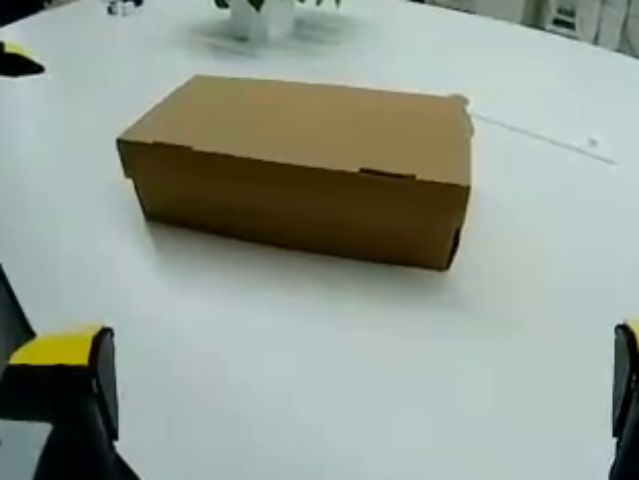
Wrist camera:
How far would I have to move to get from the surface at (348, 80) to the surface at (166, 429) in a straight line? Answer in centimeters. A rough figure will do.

About 57 cm.

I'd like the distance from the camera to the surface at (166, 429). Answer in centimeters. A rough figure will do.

About 26 cm.

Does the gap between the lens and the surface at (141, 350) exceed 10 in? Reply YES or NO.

YES.

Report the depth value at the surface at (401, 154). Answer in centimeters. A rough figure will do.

About 32 cm.

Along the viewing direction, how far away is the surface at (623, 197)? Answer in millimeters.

About 408 mm.

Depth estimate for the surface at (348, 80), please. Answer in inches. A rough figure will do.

About 26 in.

